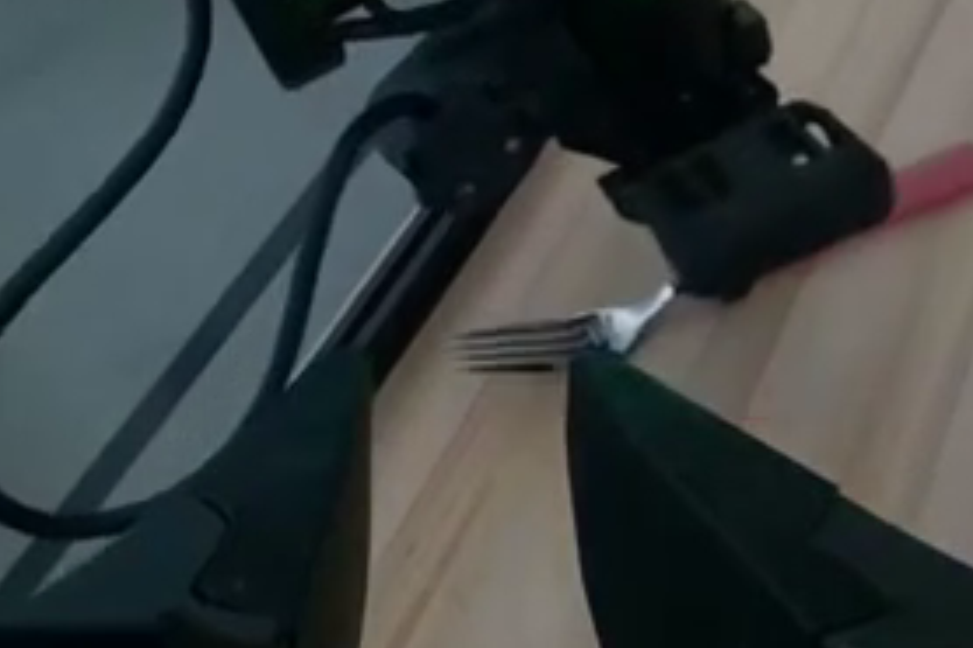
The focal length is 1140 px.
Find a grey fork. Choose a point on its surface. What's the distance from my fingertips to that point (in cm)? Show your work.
Where the fingertips would meet: pixel (497, 415), depth ≈ 11.0 cm
Grey fork: pixel (537, 345), depth ≈ 41.1 cm
Ahead = object depth − fingertip depth = 41.1 − 11.0 = 30.1 cm
Right of the fingertips ≈ 4.2 cm
Down from the fingertips ≈ 2.7 cm
Distance = √(ahead² + right² + down²) = √(30.1² + 4.2² + 2.7²) = 30.5 cm
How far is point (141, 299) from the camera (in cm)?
193.7
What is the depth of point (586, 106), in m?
0.323
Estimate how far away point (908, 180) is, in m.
0.395
